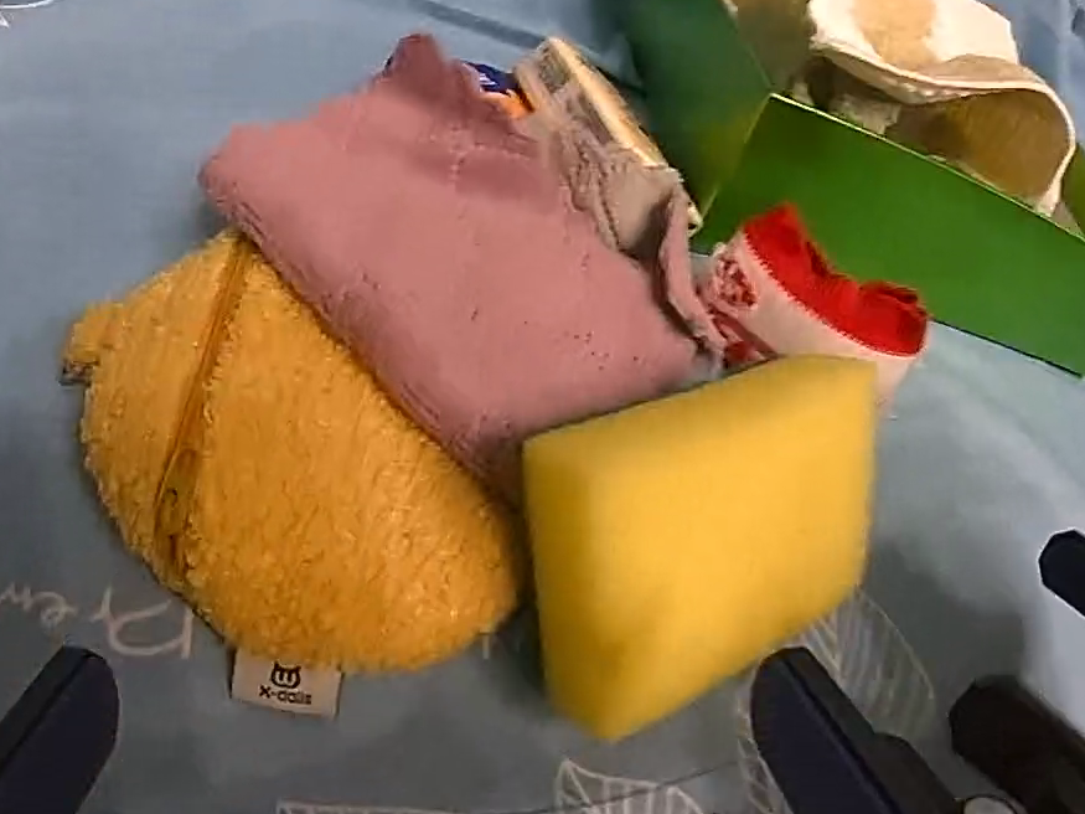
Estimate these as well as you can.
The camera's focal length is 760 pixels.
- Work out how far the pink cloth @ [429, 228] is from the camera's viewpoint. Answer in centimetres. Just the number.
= 18.9
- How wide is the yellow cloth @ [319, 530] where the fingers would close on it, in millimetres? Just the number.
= 65
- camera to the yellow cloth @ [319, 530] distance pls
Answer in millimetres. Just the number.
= 154
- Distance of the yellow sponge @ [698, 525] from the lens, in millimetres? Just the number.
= 138
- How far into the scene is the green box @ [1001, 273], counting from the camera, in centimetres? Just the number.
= 24.3
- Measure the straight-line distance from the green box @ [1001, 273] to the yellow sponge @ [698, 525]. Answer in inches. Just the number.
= 8.8
